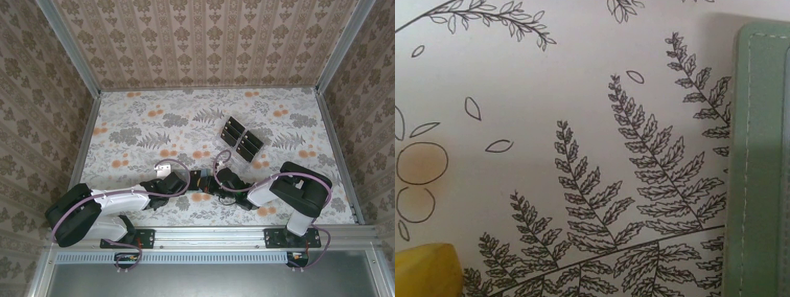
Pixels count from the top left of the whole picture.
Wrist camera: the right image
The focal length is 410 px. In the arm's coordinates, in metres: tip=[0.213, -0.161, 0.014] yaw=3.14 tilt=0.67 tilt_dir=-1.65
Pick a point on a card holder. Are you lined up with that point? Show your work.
Card holder: pixel (760, 205)
Where the gripper would land if lowered straight down: (660, 256)
Offset right in the picture ≈ 0.023 m
Offset up in the picture ≈ 0.012 m
Picture right, in the arm's axes = (cos(yaw), sin(yaw)) = (cos(3.14), sin(3.14)) = (-1.000, 0.002)
Picture up, in the arm's axes = (-sin(yaw), cos(yaw)) = (-0.002, -1.000)
Move = offset right × picture right + offset up × picture up = 0.023 × (-1.000, 0.002) + 0.012 × (-0.002, -1.000) = (-0.023, -0.012) m
Target = tip + move = (0.213, -0.161) + (-0.023, -0.012) = (0.190, -0.173) m
Distance to move = √((-0.023)² + (-0.012)²) = 0.026 m
Lined up (within 0.02 m)? 0.026 ≥ 0.02, so no
